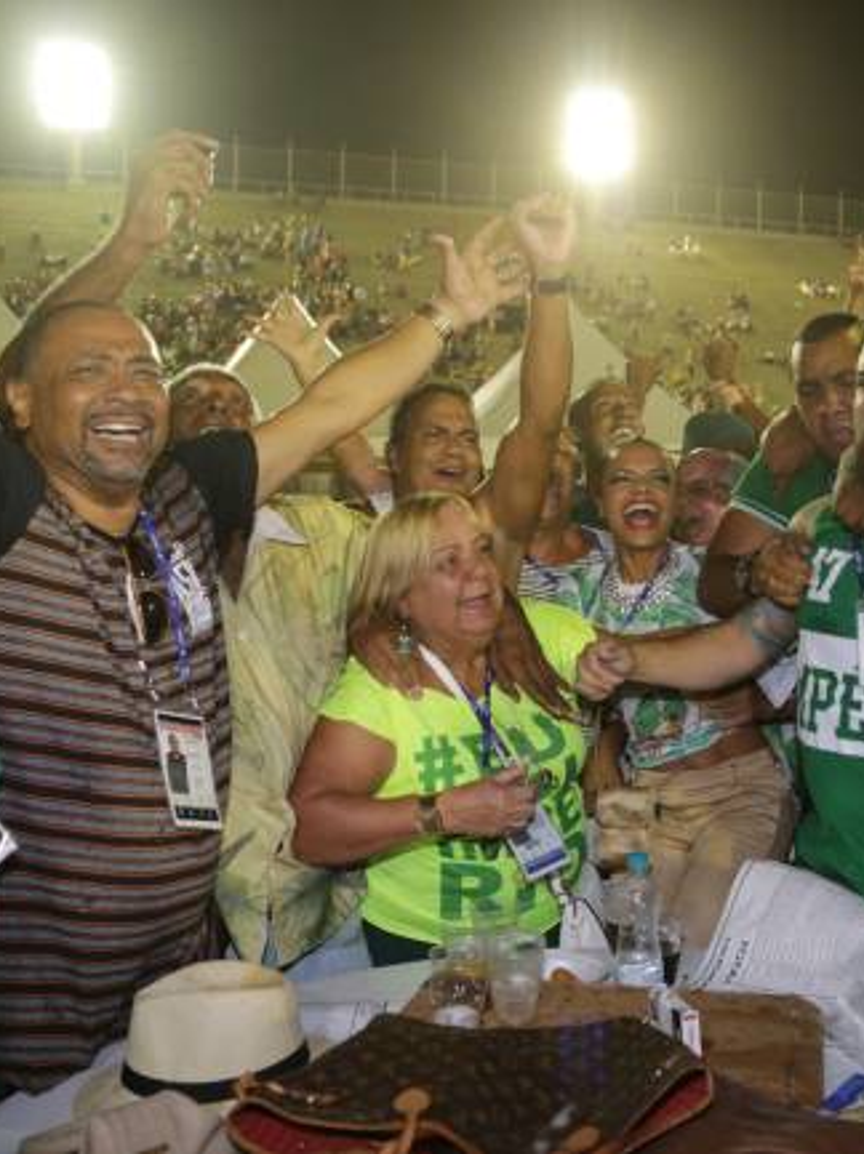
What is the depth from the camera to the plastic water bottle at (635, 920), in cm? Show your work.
Edges: (630, 852), (643, 987)
Physical span across the view ~ 33.3 cm
Apparent span = sqrt((643 - 630)**2 + (987 - 852)**2) = 136 px
Focal length ~ 1210 px
Distance from the camera = focal length * physical span / apparent span = 1210 * 33.3 / 136 = 296.3 cm
